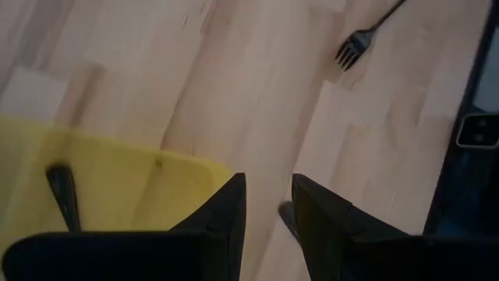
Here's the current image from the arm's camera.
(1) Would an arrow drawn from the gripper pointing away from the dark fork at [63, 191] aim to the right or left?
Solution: right
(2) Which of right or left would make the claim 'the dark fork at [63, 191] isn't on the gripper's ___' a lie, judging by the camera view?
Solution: left
